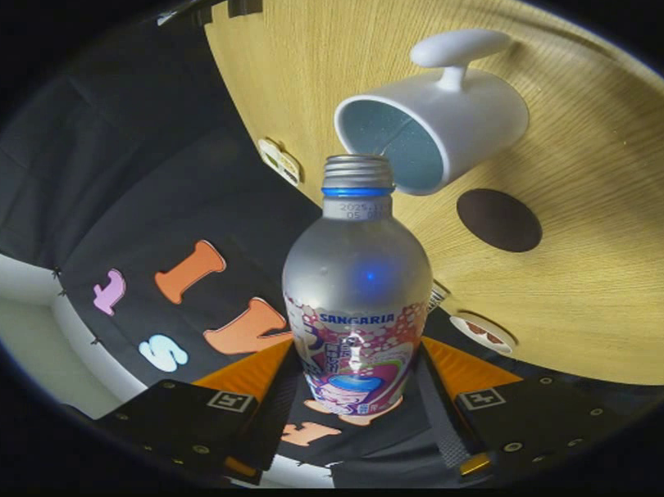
For the bottle, the width is 2 inches.
Checking the white cup against the coaster, the farther from the camera turns out to be the coaster.
Measured point to point, the bottle at (357,295) and the white cup at (444,128) are 3 inches apart.
Along the camera's viewing axis, the bottle is 4 inches out.
